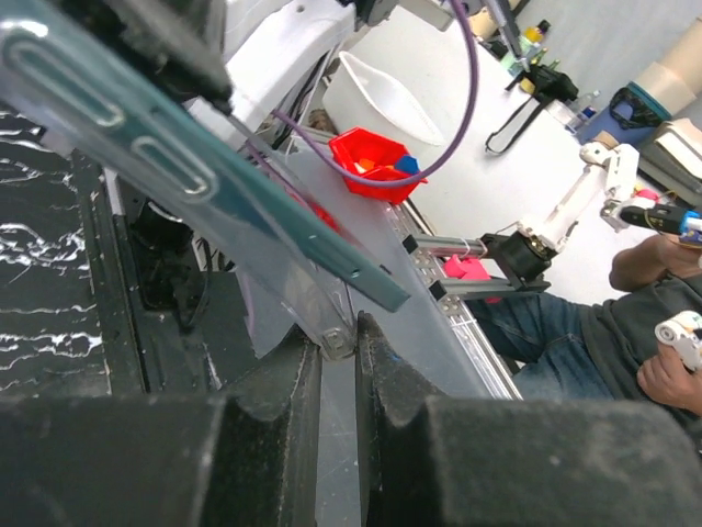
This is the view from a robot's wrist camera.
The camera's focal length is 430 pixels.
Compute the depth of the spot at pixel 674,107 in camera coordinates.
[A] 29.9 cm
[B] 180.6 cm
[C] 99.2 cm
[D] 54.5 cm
[B] 180.6 cm
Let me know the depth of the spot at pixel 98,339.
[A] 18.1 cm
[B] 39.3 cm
[B] 39.3 cm
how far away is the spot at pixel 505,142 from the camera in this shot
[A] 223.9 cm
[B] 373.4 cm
[A] 223.9 cm
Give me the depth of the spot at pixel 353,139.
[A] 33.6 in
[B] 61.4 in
[A] 33.6 in
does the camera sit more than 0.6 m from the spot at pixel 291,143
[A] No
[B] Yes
[B] Yes
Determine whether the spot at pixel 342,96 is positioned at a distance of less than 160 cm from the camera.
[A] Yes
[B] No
[A] Yes
